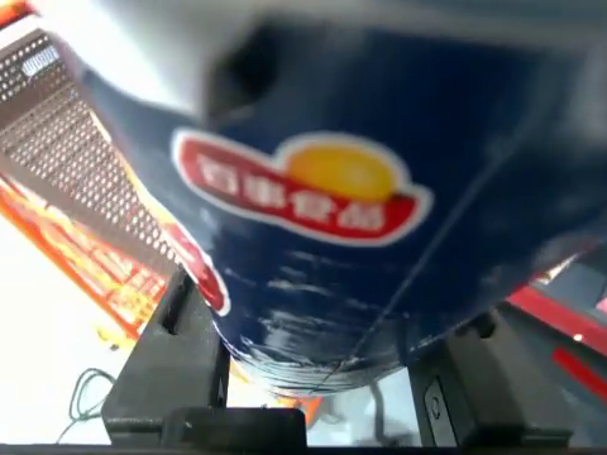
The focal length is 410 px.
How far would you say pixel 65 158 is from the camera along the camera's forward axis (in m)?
0.499

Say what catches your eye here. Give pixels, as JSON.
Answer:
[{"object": "dark blue chip can", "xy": [304, 190]}]

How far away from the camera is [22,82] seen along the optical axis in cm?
52.8

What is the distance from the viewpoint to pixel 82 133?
0.528 metres

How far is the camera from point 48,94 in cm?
54.5

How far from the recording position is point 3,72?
0.517m

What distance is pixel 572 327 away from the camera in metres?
0.687
